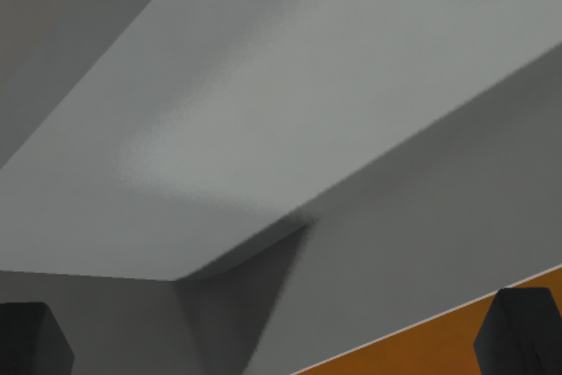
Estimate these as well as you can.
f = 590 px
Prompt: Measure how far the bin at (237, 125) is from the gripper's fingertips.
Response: 7.6 cm

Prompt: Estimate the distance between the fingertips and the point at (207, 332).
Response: 16.7 cm

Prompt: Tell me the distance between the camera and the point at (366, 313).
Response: 22.2 cm

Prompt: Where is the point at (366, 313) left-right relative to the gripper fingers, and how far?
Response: 3.9 cm right

